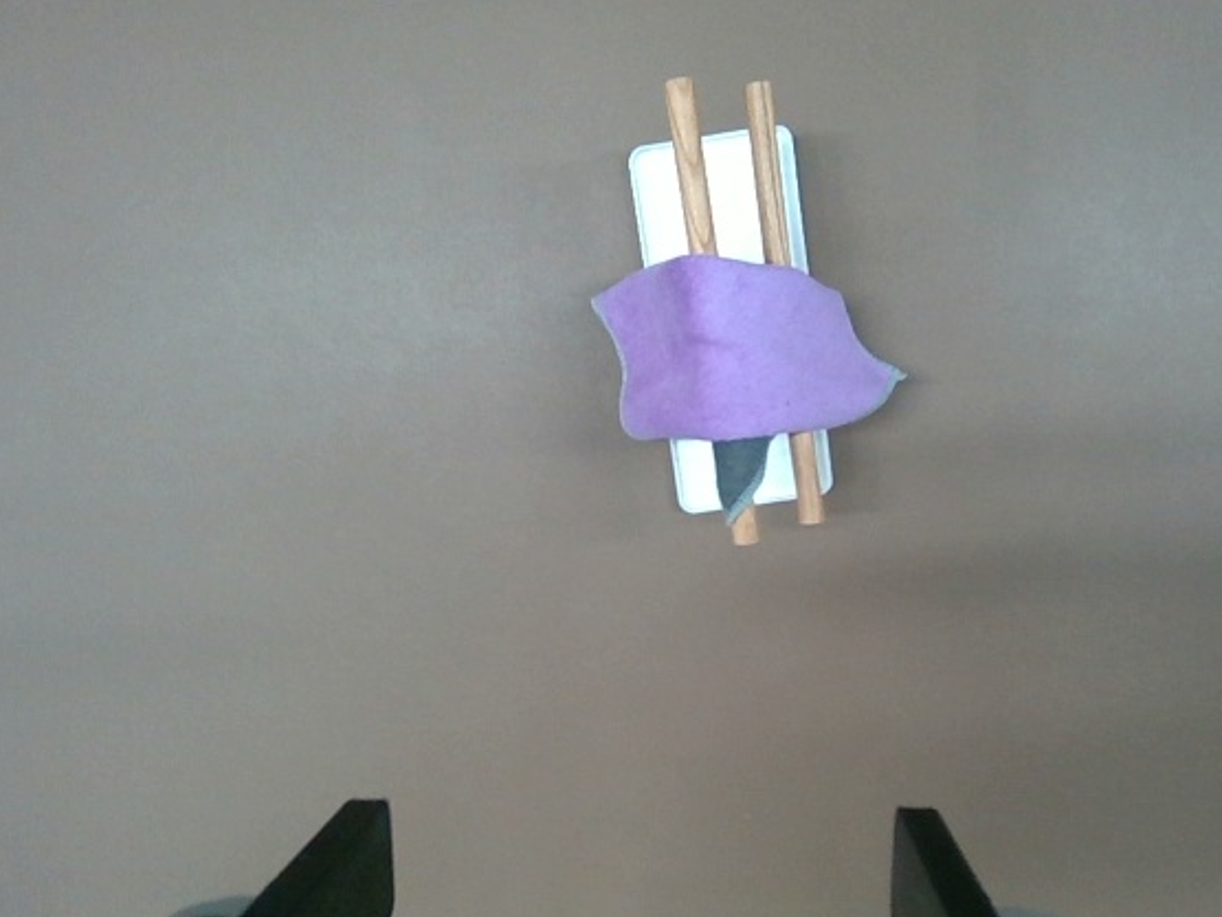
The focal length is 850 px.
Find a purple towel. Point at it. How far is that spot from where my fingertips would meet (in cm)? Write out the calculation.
Where the fingertips would meet: pixel (645, 854), depth ≈ 16.4 cm
Purple towel: pixel (739, 348), depth ≈ 43.8 cm
Ahead = object depth - fingertip depth = 43.8 - 16.4 = 27.4 cm
Right of the fingertips ≈ 3.1 cm
Down from the fingertips ≈ -15.7 cm
Straight-line distance = √(ahead² + right² + down²) = √(27.4² + 3.1² + (-15.7)²) = 31.7 cm
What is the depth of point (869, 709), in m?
0.62
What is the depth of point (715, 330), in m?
0.44
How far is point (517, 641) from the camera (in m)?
0.61
